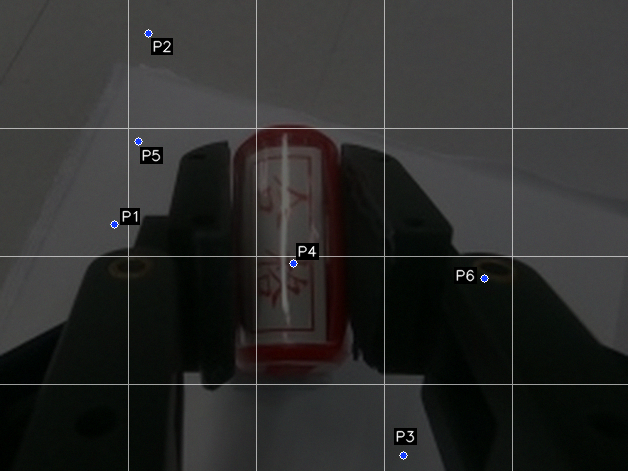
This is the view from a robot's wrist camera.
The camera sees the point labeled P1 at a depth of 0.138 meters.
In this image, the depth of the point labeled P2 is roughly 0.161 meters.
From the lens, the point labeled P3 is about 0.130 meters away.
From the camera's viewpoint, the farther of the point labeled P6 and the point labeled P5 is the point labeled P5.
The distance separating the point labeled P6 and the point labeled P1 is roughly 0.098 meters.
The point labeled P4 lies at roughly 0.101 meters from the camera.
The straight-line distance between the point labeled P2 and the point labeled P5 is 0.039 meters.
